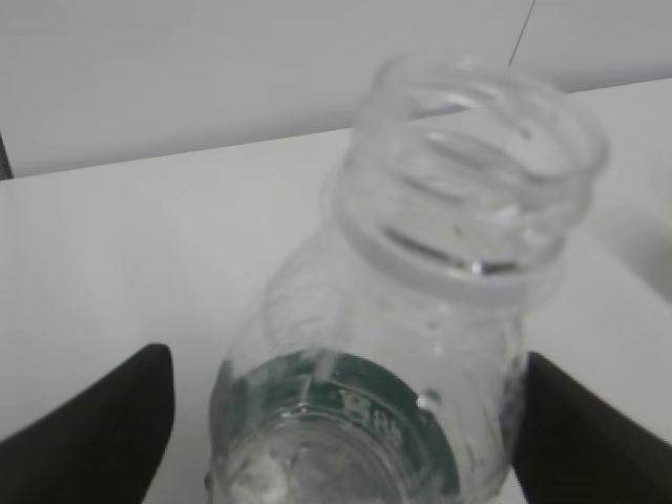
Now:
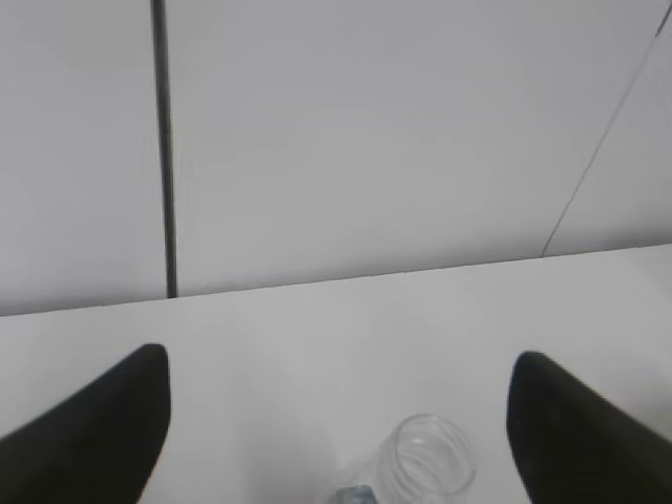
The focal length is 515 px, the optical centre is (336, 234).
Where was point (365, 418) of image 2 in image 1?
[313, 286]
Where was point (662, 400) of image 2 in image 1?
[658, 231]
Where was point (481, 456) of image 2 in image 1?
[468, 311]
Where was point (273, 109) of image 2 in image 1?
out of view
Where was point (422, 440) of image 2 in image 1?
[391, 302]
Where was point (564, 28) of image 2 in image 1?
out of view
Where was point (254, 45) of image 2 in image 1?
out of view
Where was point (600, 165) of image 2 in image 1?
out of view
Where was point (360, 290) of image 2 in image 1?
[288, 150]
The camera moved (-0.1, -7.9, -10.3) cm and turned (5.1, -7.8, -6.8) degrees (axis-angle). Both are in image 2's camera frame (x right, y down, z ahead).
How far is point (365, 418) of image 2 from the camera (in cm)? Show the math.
Match in image 1: (313, 286)
Lens distortion: small
Corrected for the turn = (313, 286) rotated by (-5.1, 7.8, 6.8) degrees = (374, 334)
Parallax in y = 334 - 418 = -84 px
Pixels from centre = 334 - 234 = 100 px
Depth = (focal length * move down - pixels from centre * move ahead) / parallax = (515 * (-7.9) - 100 * (-10.3)) / (-84) = (-4068.5 - (-1030)) / (-84) = -3038.5 / (-84) = 36.2 cm
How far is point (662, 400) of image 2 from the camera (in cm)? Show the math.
Match in image 1: (658, 231)
Lens distortion: small
Corrected for the turn = (658, 231) rotated by (-5.1, 7.8, 6.8) degrees = (763, 326)
Parallax in x = 763 - 662 = 101 px
Pixels from centre = 763 - 336 = 427 px
Depth = (focal length * move right - pixels from centre * move ahead) / parallax = (515 * (-0.1) - 427 * (-10.3)) / 101 = (-51.5 - (-4398.1)) / 101 = 4346.6 / 101 = 43.0 cm
